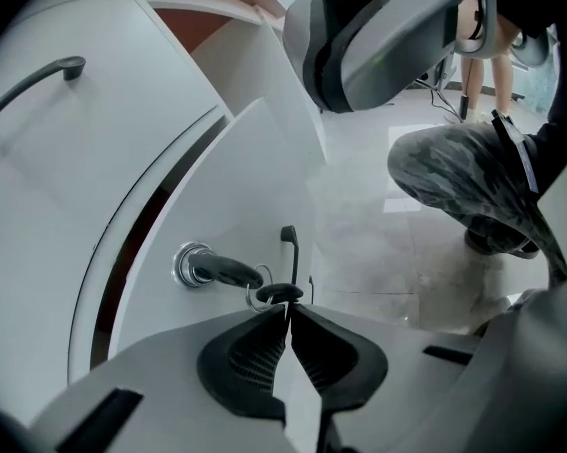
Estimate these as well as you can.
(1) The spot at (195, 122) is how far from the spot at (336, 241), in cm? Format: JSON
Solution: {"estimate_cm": 50.5}
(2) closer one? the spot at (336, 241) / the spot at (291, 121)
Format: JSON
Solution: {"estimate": "spot at (336, 241)"}
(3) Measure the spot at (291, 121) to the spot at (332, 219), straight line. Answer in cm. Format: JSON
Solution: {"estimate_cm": 46.8}
